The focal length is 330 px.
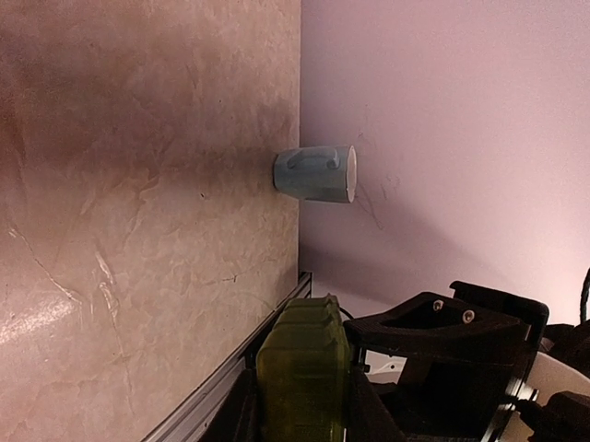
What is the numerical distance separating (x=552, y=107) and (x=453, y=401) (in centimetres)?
63.3

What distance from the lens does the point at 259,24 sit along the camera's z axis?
38.2 centimetres

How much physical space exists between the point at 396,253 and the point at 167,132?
0.512 m

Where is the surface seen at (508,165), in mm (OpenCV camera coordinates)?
(410, -109, 531)

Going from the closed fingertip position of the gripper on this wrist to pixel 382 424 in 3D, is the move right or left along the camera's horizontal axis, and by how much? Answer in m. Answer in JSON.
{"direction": "right", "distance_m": 0.018}

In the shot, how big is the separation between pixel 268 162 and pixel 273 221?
3.48 inches

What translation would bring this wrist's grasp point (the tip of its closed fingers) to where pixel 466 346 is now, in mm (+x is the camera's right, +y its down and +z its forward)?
(69, 1, 22)

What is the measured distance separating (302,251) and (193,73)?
0.482 m

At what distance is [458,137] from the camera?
0.555 metres

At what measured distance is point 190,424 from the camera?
288 mm

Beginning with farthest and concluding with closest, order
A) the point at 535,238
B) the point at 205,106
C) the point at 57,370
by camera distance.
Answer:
the point at 535,238
the point at 205,106
the point at 57,370

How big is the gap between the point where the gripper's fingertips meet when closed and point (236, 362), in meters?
0.333

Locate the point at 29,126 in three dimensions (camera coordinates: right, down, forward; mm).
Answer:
(-147, -52, 132)

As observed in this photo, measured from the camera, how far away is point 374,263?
65.1 centimetres

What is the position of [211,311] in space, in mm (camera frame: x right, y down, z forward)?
(-91, 97, 334)

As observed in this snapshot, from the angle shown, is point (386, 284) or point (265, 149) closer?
point (265, 149)

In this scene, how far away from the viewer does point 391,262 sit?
0.640 m

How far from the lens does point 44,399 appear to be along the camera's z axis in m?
0.138

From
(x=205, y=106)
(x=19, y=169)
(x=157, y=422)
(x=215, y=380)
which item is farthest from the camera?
(x=215, y=380)

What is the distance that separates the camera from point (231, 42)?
0.325m

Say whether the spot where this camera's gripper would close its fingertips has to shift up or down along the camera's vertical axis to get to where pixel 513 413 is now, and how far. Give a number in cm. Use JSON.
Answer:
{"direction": "down", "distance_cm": 4.6}

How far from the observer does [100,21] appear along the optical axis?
0.162 metres

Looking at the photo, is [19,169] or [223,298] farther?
[223,298]

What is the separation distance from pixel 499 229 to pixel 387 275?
24.9 cm

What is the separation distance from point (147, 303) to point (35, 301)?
0.336 ft

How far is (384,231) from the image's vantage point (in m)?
0.634

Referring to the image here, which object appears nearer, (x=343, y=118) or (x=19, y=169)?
(x=19, y=169)
